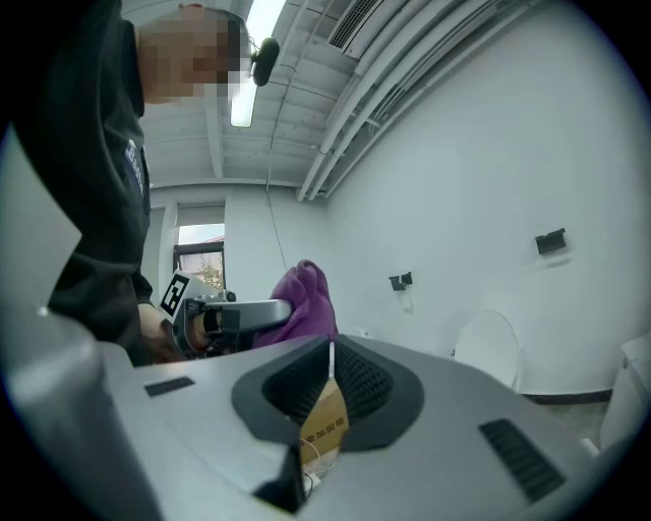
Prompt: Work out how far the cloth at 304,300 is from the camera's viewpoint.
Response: 0.5 ft

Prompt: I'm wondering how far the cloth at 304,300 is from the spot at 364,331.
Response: 5.0 ft

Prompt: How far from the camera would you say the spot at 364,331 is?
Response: 4.8 ft

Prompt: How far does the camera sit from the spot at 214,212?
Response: 5.9 ft

